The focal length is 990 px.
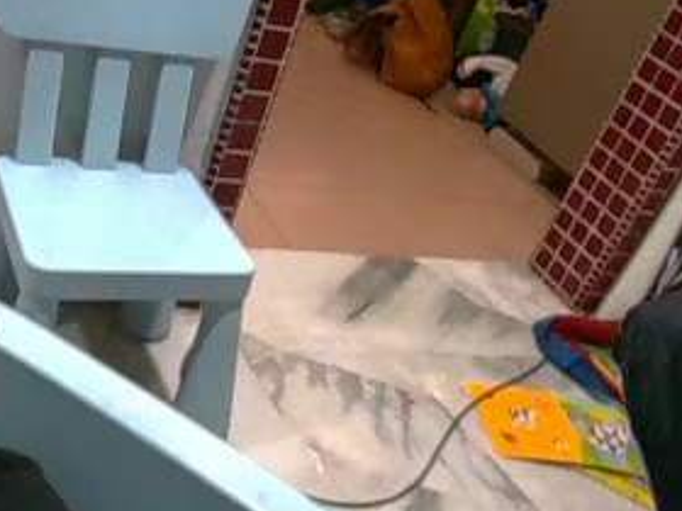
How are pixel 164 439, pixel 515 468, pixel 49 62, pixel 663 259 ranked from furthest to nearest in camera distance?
pixel 663 259 > pixel 515 468 > pixel 49 62 > pixel 164 439

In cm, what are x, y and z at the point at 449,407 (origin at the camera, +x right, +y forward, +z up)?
(16.9, 162.3, -24.4)

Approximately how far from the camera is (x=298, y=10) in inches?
54.53

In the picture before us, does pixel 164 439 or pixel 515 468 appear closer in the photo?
pixel 164 439

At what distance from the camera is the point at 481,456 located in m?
1.549

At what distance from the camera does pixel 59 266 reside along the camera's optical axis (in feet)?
3.577

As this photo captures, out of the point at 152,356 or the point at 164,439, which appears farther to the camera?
the point at 152,356

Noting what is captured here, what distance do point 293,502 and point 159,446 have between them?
0.058 m

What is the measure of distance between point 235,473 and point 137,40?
96.7 cm

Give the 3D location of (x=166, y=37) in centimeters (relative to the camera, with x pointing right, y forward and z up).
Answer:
(-22.7, 128.1, 28.3)

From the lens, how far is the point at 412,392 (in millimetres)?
1619

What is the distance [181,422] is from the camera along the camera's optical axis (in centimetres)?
41.0

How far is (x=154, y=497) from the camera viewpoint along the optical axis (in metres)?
0.395

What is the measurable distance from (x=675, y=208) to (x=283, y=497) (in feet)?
5.561

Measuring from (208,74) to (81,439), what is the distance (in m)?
1.025

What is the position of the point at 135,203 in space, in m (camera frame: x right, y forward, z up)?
(-0.266, 1.262, 0.067)

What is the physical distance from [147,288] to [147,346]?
339 millimetres

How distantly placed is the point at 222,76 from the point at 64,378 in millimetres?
1031

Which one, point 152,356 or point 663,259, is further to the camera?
point 663,259

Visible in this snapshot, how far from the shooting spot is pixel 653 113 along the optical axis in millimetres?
1945

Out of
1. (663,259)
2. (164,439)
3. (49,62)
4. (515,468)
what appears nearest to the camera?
(164,439)

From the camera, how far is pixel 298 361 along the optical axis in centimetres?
157.5

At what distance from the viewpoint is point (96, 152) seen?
130.9cm
